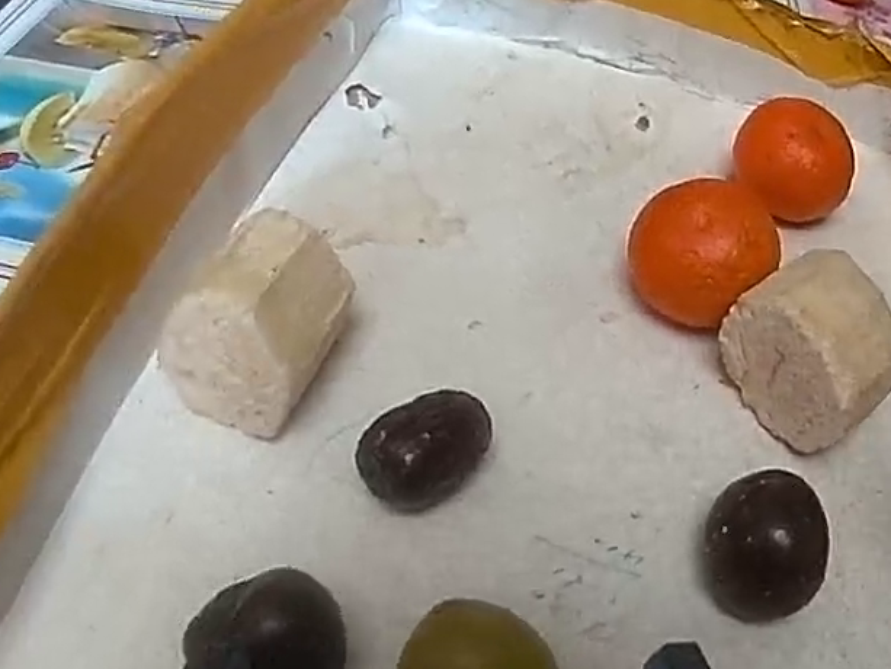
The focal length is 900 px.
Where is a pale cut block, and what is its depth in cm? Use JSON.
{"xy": [249, 332], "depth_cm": 16.0}
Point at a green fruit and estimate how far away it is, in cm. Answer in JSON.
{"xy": [474, 666], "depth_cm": 13.4}
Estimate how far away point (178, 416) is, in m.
0.180
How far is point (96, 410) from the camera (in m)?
0.171
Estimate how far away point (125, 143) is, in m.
0.161
